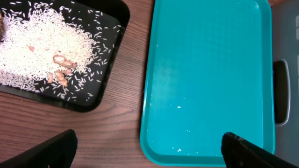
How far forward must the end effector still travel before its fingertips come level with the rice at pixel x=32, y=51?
15.3 centimeters
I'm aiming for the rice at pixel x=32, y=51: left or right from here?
left
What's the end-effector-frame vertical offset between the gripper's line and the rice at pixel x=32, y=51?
up: 1.6 centimeters
